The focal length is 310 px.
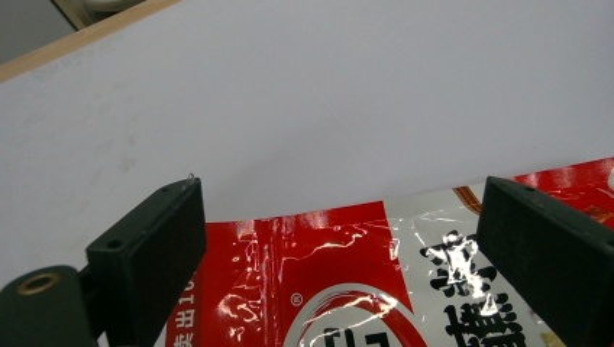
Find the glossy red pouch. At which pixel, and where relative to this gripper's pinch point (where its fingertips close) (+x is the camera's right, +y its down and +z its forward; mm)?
[348, 282], offset (8, 42, 27)

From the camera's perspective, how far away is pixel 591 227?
65 mm

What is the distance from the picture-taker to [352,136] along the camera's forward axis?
19.6 centimetres

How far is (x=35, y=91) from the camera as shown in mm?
274

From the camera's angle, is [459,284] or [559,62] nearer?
[459,284]

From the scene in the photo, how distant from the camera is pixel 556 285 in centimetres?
6.9

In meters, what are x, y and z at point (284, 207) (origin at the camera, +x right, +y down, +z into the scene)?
(-0.012, 0.019, 0.175)

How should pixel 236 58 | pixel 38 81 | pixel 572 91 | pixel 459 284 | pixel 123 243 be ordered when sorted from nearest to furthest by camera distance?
1. pixel 123 243
2. pixel 459 284
3. pixel 572 91
4. pixel 236 58
5. pixel 38 81

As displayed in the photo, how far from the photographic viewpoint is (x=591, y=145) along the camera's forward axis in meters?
0.17

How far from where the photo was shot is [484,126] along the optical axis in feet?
0.61

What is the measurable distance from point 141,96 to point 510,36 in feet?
0.93

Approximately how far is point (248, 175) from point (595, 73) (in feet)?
0.74

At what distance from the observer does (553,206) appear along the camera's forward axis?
7.4 centimetres

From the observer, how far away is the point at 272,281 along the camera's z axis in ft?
0.47

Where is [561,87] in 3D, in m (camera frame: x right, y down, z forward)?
(0.159, -0.053, 0.193)

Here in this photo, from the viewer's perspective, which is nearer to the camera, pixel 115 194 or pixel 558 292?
pixel 558 292

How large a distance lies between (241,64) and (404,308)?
21.2 centimetres

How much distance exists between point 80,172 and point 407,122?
221 millimetres
